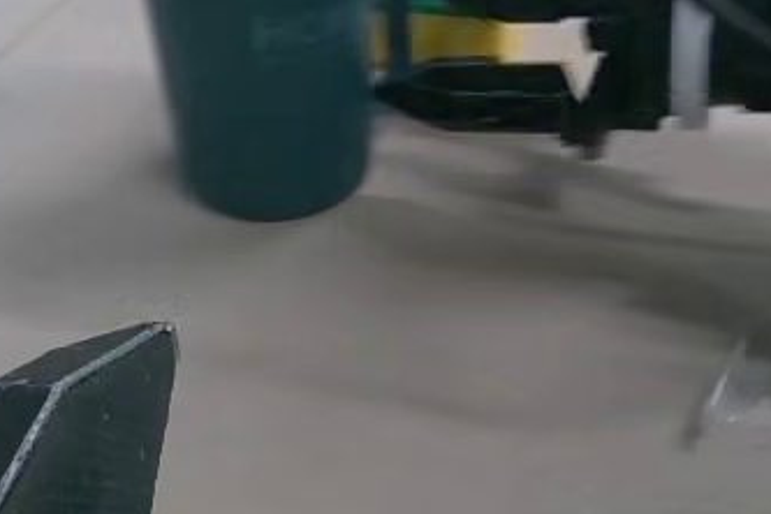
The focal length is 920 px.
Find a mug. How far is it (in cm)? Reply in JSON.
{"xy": [262, 52], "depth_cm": 29.3}
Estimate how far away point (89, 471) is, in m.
0.076
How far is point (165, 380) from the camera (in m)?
0.099
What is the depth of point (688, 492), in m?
0.240
